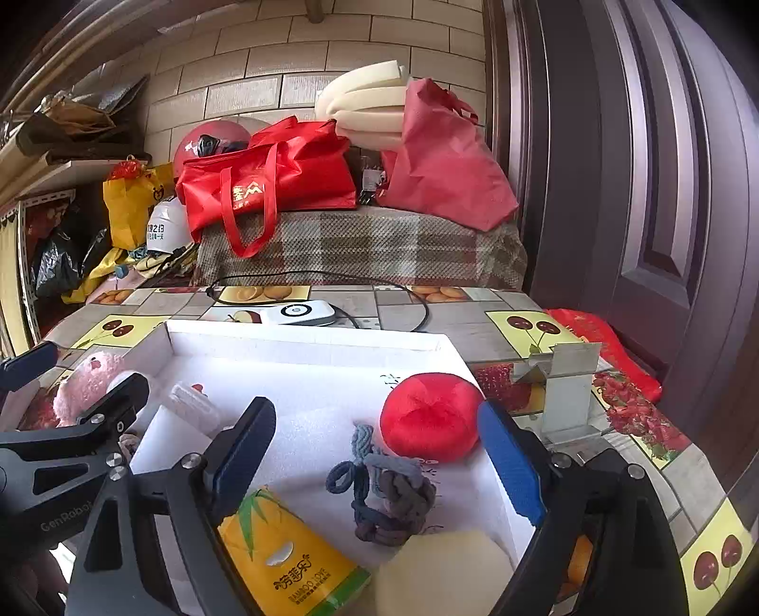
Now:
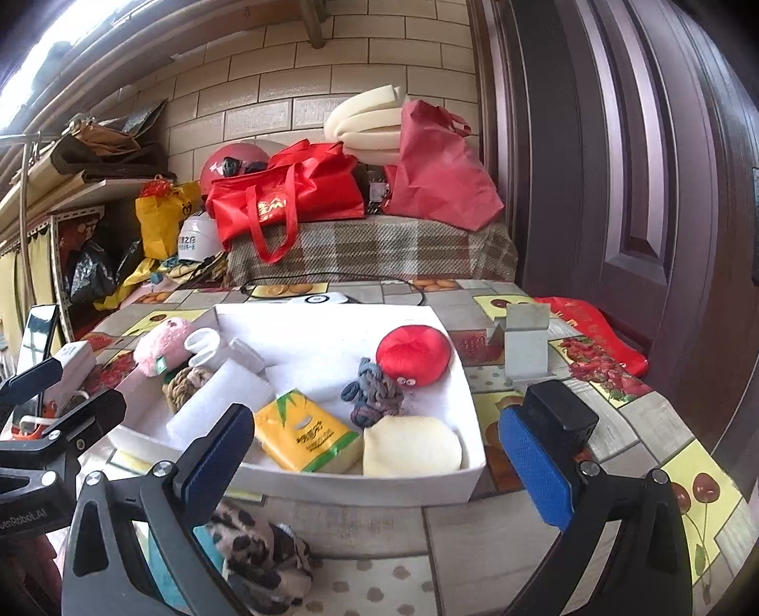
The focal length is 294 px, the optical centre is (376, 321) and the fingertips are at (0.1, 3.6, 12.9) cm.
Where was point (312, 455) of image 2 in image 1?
[301, 610]
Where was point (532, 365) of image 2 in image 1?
[572, 417]
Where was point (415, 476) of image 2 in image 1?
out of view
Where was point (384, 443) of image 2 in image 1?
[409, 585]
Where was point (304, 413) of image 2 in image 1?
[280, 537]
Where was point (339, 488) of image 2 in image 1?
out of view
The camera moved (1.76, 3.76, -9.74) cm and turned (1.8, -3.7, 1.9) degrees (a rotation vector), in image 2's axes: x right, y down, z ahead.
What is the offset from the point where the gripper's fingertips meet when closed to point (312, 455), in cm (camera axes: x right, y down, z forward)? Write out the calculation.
In image 1: (301, 610)
Lens distortion: too large to triangulate
Depth ≈ 16.9 cm
Right of the camera ≈ -4.0 cm
Down from the camera ≈ 8.4 cm
Offset = (right, down, depth) - fingertips = (-4.0, 8.4, 16.9) - (0.1, 3.6, 12.9) = (-4.1, 4.8, 4.0) cm
Would closing now pinch that exact spot? no
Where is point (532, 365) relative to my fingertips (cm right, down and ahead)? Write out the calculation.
In image 1: (572, 417)
Lens distortion: too large to triangulate
Depth ≈ 29.1 cm
Right of the camera ≈ 17.3 cm
Down from the camera ≈ 4.8 cm
Offset = (right, down, depth) - fingertips = (17.3, 4.8, 29.1) - (0.1, 3.6, 12.9) = (17.2, 1.2, 16.2) cm
Would closing now pinch that exact spot? no
